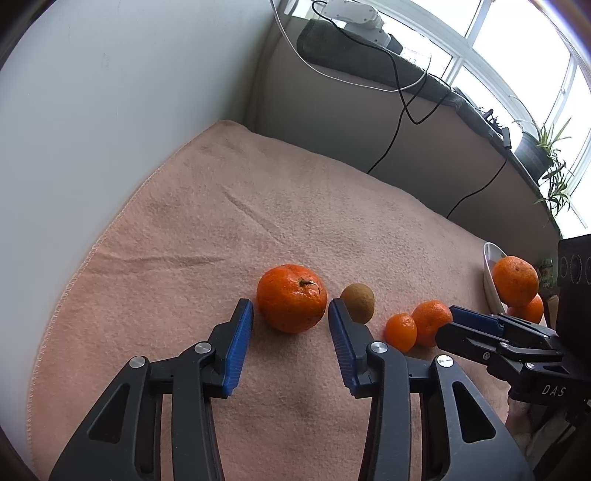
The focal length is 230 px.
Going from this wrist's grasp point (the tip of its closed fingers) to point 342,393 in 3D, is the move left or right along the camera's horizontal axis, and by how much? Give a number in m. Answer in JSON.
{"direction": "right", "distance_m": 0.030}

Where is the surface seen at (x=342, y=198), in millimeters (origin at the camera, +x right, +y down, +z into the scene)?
(55, -51, 232)

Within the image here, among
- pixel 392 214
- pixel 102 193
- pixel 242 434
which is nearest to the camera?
pixel 242 434

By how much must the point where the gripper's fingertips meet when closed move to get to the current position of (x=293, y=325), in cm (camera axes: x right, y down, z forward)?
(0.2, 0.6, -1.7)

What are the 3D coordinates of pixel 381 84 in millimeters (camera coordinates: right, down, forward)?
(155, -276, 295)

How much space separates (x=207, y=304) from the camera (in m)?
0.123

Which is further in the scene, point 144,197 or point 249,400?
point 144,197

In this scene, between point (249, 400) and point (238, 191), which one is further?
point (238, 191)

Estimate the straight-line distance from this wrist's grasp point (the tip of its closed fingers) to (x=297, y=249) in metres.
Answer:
0.052

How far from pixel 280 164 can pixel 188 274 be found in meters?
0.158

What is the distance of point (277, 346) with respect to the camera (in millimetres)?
121

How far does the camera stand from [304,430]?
0.092 m

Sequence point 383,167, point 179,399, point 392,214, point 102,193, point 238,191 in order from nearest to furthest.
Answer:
point 179,399 < point 102,193 < point 238,191 < point 392,214 < point 383,167

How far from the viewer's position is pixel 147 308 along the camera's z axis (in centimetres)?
10.6

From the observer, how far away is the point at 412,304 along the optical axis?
17.4 centimetres

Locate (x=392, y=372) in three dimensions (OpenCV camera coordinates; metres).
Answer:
(0.034, 0.042, 0.062)

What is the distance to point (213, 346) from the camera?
8.0cm

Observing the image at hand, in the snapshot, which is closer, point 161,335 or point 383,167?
point 161,335

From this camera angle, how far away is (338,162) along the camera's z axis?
281 millimetres

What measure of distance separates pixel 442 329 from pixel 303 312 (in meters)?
0.108

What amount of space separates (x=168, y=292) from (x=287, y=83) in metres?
0.380

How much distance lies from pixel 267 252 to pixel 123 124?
134 millimetres

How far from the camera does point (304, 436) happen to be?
90 mm

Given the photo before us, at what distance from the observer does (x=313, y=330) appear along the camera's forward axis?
0.135 metres

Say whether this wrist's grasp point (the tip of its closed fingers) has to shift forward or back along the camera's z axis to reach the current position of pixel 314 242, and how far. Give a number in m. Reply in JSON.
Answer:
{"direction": "forward", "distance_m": 0.050}

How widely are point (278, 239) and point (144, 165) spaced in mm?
124

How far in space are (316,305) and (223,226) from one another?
0.090 m
